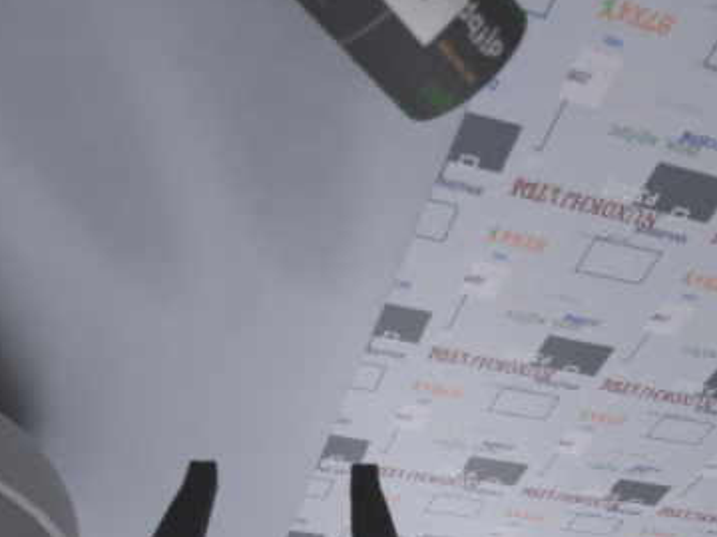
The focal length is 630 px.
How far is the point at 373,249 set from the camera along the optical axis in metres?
0.149

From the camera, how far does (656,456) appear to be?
20.4cm

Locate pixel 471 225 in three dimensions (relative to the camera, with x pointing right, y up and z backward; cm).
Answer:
(2.6, 1.0, -14.6)

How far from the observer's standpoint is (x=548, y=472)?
0.677 ft

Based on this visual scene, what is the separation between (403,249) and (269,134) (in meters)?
0.042

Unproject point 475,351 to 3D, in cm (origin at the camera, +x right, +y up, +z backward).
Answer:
(3.1, -2.2, -17.1)

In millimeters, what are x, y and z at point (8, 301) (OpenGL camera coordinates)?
(-86, -8, -151)

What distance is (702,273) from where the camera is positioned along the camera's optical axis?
159 mm

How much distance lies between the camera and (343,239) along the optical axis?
14.7 cm

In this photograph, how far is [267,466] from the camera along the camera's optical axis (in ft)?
0.645

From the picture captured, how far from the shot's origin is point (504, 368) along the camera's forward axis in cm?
17.6

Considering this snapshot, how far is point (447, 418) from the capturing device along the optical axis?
0.187 metres

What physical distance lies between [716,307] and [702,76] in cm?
6.7

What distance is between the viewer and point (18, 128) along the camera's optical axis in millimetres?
125
